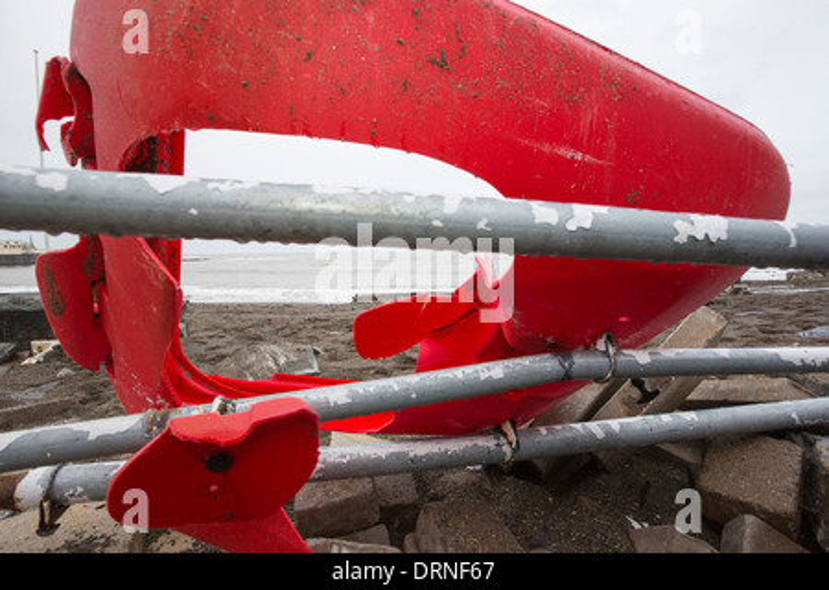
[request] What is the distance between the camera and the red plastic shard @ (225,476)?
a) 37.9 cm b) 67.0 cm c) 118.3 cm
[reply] a
